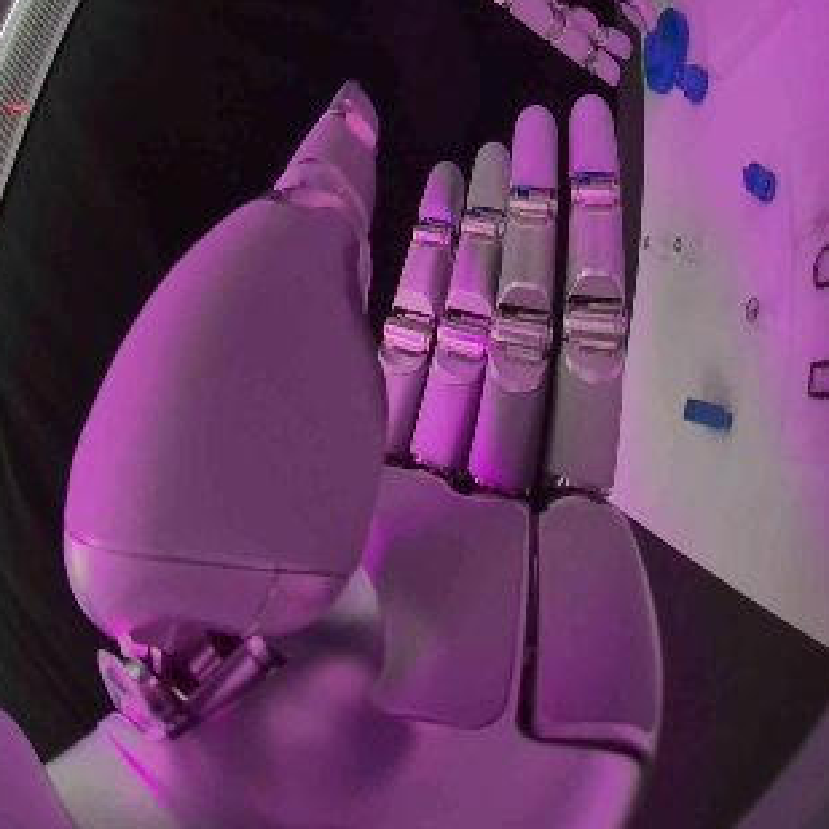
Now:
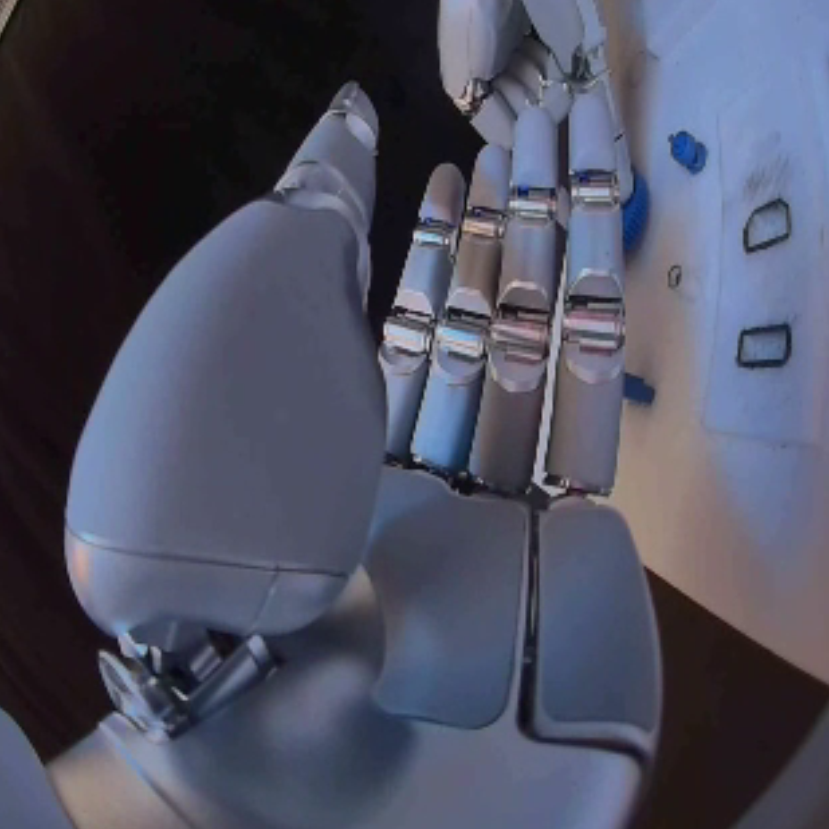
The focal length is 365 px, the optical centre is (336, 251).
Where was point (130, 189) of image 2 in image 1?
[184, 225]
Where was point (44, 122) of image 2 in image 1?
[92, 162]
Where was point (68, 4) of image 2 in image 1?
[108, 44]
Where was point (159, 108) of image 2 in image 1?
[209, 143]
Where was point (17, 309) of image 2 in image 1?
[74, 347]
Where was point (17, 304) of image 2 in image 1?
[74, 342]
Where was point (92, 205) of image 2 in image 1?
[146, 242]
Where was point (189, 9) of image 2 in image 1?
[231, 42]
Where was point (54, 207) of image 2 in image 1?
[108, 246]
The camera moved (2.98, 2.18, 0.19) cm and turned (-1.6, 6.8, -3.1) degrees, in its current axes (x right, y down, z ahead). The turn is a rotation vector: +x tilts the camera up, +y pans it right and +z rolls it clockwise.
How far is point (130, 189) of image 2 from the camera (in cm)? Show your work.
Match in image 1: (184, 225)
Lens distortion: too large to triangulate
Depth ≈ 73.1 cm
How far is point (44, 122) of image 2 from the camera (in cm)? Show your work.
Match in image 1: (92, 162)
Lens distortion: too large to triangulate
Depth ≈ 80.7 cm
